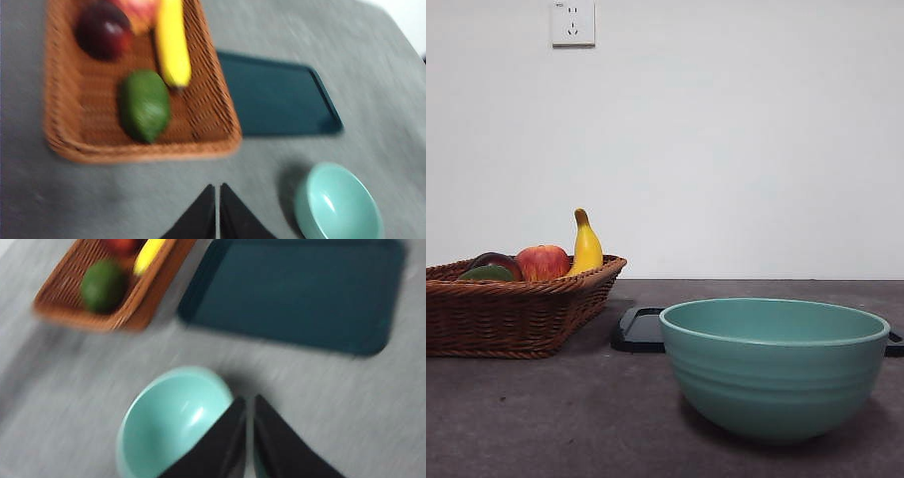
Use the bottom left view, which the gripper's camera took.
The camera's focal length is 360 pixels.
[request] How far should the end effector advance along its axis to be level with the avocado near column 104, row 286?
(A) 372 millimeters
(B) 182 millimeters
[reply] (A) 372 millimeters
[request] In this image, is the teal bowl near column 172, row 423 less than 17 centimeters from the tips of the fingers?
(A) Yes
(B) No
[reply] (B) No
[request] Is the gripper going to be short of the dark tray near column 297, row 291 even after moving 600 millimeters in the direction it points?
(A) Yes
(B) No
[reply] (B) No
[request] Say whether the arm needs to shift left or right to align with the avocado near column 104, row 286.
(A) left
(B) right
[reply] (A) left
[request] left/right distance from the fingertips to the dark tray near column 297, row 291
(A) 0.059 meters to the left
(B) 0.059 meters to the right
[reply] (B) 0.059 meters to the right
